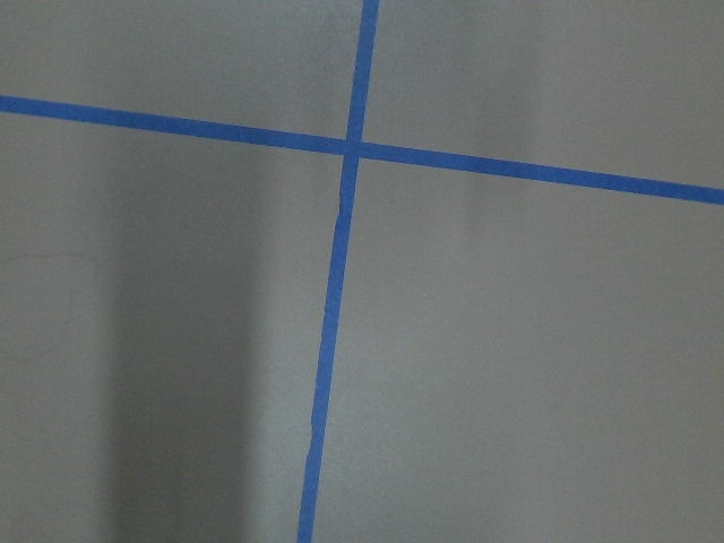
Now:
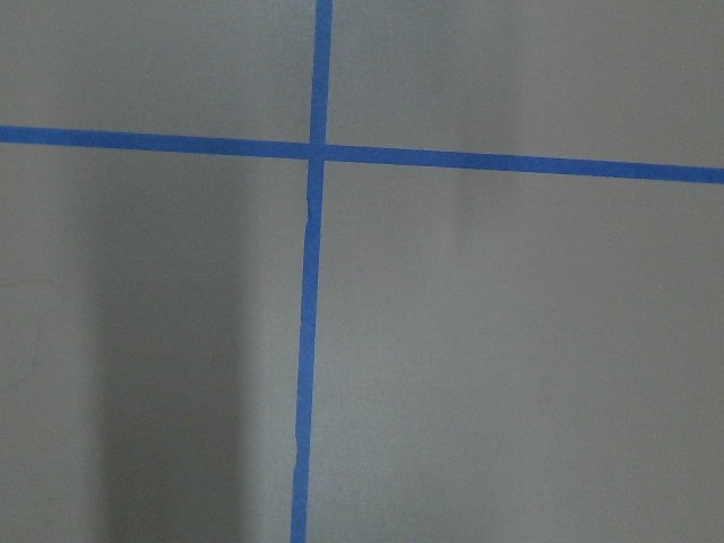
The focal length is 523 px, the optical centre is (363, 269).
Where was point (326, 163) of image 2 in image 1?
[361, 160]
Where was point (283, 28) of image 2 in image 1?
[328, 26]
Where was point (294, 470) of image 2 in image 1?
[307, 456]
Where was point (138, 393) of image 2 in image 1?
[160, 371]
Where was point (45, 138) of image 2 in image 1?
[87, 115]
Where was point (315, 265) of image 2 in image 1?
[342, 258]
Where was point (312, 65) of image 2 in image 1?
[354, 63]
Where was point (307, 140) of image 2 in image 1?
[343, 137]
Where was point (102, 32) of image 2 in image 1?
[150, 15]
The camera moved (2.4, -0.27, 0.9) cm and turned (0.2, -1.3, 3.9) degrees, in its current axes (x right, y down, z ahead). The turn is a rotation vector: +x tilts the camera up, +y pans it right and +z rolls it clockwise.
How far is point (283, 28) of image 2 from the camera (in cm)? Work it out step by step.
In image 1: (328, 26)
Lens distortion: small
Corrected for the turn = (328, 26) rotated by (-0.2, 1.3, -3.9) degrees = (324, 31)
Disparity in x = 324 - 283 = 41 px
Pixels from centre = 324 - 363 = -39 px
Depth = (focal length * move right - pixels from centre * move ahead) / disparity = (523 * 2.4 - (-39) * 0.9) / 41 = (1255.2 - (-35.1)) / 41 = 1290.3 / 41 = 31.5 cm
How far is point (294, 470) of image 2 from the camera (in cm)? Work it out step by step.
In image 1: (307, 456)
Lens distortion: small
Corrected for the turn = (307, 456) rotated by (-0.2, 1.3, -3.9) degrees = (332, 461)
Disparity in x = 332 - 294 = 38 px
Pixels from centre = 332 - 363 = -31 px
Depth = (focal length * move right - pixels from centre * move ahead) / disparity = (523 * 2.4 - (-31) * 0.9) / 38 = (1255.2 - (-27.9)) / 38 = 1283.1 / 38 = 33.8 cm
